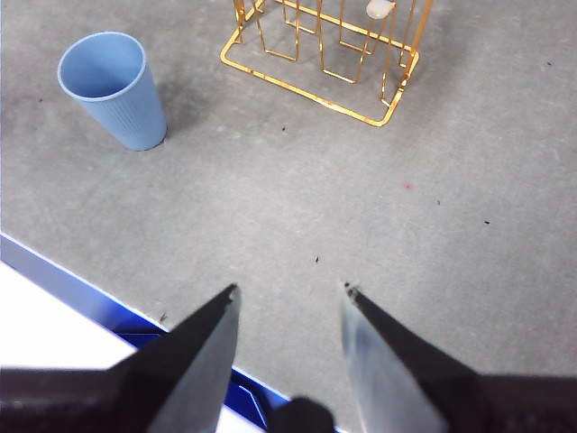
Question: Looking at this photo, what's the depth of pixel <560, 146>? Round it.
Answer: 47 cm

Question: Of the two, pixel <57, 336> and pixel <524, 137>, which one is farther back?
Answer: pixel <524, 137>

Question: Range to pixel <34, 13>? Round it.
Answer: 55 cm

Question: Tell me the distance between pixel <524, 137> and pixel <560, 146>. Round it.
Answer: 4 cm

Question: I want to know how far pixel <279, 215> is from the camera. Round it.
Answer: 44 cm

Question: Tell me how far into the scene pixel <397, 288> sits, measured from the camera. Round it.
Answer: 41 cm

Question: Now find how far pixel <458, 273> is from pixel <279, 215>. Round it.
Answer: 19 cm

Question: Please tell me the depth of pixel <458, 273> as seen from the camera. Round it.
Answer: 41 cm

